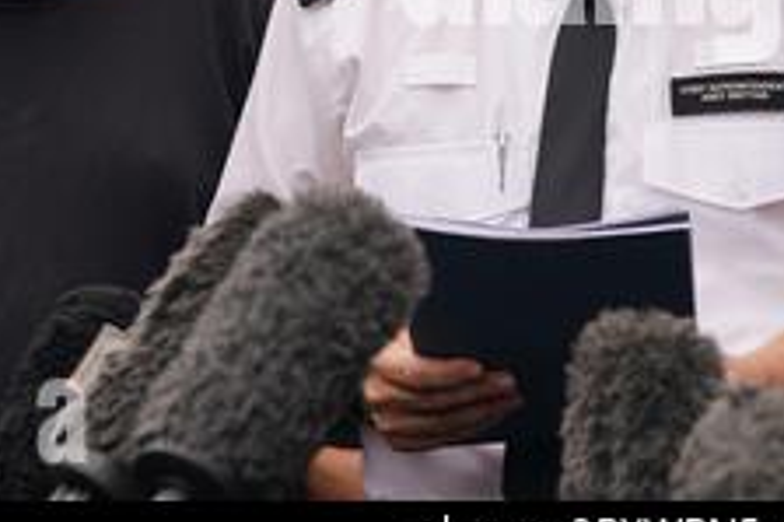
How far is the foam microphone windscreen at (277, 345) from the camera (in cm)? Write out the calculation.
Edge pixels: (375, 200), (197, 494)
Actual span across the view ≈ 25.3 cm
Span in pixels = √((375 − 197)² + (494 − 200)²) = 344 px
Focal length ≈ 2640 px
Depth = focal length × actual span ÷ span in pixels = 2640 × 25.3 ÷ 344 = 194.2 cm
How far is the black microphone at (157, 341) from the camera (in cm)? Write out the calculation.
Edge pixels: (245, 196), (149, 498)
Actual span across the view ≈ 25.7 cm
Span in pixels = √((245 − 149)² + (498 − 196)²) = 317 px
Depth = focal length × actual span ÷ span in pixels = 2640 × 25.7 ÷ 317 = 214.0 cm
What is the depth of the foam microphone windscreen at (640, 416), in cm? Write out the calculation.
Edge pixels: (638, 310), (638, 500)
Actual span across the view ≈ 14.4 cm
Span in pixels = 500 − 310 = 190 px
Depth = focal length × actual span ÷ span in pixels = 2640 × 14.4 ÷ 190 = 200.1 cm
